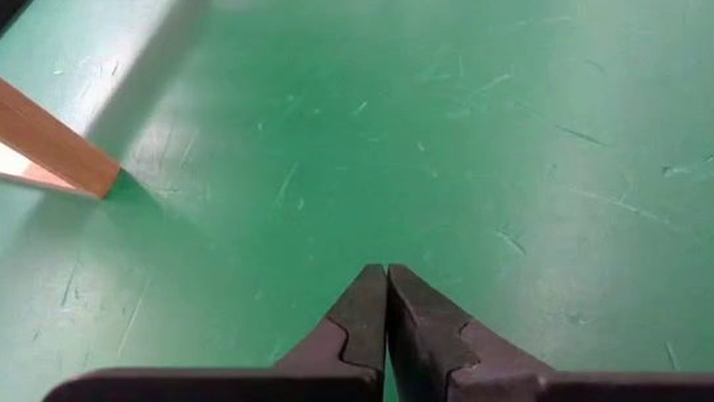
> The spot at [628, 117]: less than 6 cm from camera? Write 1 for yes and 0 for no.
0
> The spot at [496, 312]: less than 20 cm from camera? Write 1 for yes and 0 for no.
1
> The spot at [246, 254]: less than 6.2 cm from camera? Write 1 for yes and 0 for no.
0
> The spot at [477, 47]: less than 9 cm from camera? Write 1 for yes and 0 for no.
0
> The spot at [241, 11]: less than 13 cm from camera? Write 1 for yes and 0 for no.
0
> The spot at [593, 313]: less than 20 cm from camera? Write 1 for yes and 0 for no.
1
